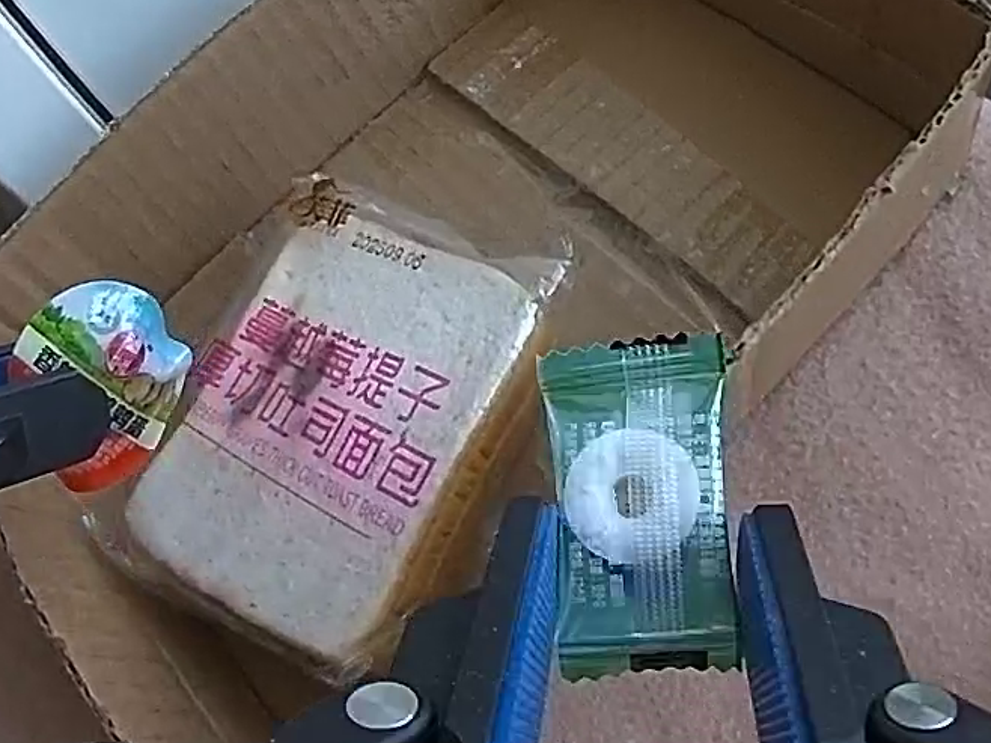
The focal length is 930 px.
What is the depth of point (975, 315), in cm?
23.5
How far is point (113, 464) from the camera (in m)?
0.169
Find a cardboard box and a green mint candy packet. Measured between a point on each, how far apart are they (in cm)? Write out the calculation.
Cardboard box: at (601, 26), depth ≈ 29.3 cm
Green mint candy packet: at (634, 413), depth ≈ 12.3 cm
Gap in the image plane ≈ 10.4 cm
Depth gap = 29.3 - 12.3 = 17.0 cm
Total distance = √(gap in the image plane² + depth gap²) = √(10.4² + 17.0²) = 19.9 cm
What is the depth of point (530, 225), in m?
0.264
